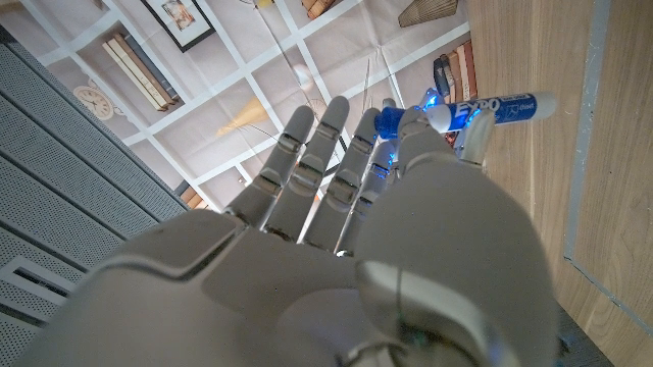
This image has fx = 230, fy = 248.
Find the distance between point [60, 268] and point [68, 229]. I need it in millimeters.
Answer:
150
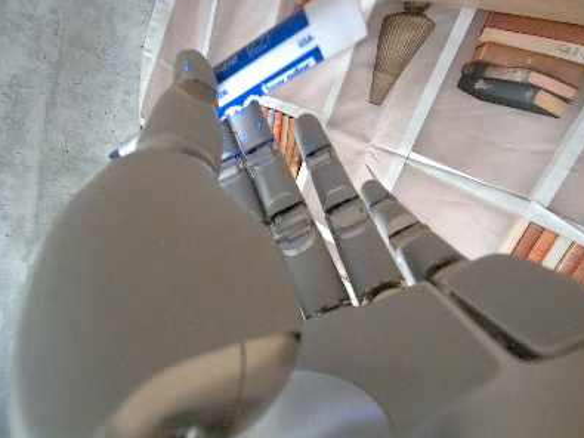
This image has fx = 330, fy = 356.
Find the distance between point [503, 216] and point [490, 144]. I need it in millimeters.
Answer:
84
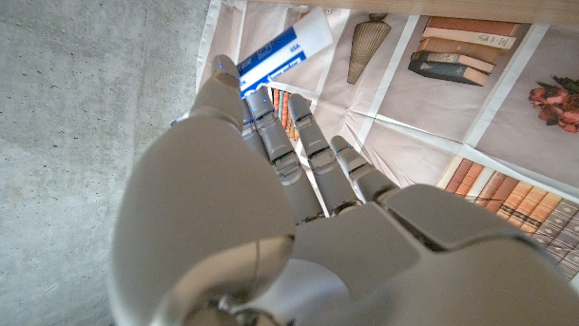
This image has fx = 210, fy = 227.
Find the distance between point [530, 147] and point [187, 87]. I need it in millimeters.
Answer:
1033
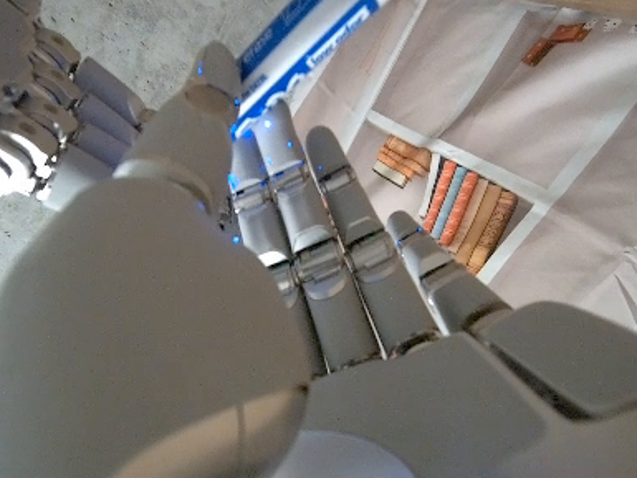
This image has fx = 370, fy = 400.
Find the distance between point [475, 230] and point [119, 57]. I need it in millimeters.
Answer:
684
